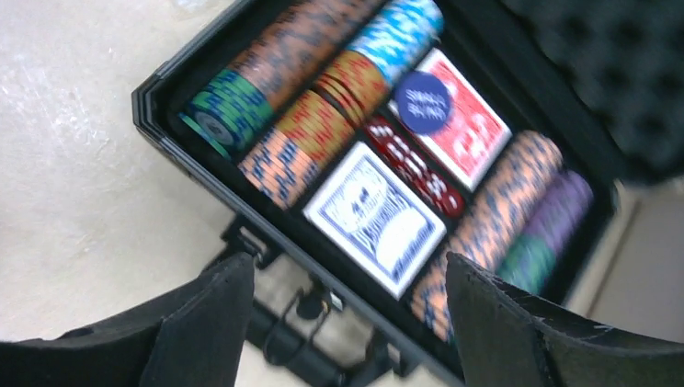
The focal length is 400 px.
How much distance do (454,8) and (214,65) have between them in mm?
172

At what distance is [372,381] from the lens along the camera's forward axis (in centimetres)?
26.7

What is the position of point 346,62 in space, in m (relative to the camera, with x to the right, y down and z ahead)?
(0.003, -0.086, 0.260)

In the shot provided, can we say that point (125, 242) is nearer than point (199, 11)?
Yes

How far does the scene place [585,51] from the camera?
0.938 ft

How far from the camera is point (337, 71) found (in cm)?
25.8

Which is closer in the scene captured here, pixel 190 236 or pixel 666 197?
pixel 190 236

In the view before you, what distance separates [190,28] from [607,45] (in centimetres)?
29.1

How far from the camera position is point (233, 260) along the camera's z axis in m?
0.129

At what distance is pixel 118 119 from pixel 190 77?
0.060m

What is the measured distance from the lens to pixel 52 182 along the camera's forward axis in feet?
0.780

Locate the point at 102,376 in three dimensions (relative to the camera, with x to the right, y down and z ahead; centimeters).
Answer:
(-3.5, 2.7, 5.9)

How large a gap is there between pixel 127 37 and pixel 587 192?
1.177ft

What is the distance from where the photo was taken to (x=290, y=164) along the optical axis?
240mm

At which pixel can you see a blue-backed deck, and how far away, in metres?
(375, 218), 0.276 metres

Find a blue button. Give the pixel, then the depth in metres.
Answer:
(422, 104), 0.291 metres

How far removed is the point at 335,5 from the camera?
25.5 cm

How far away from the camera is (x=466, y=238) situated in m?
0.289

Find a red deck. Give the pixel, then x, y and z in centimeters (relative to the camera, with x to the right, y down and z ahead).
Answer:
(461, 133), at (9.3, -4.6, 30.5)

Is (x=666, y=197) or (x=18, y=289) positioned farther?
(x=666, y=197)
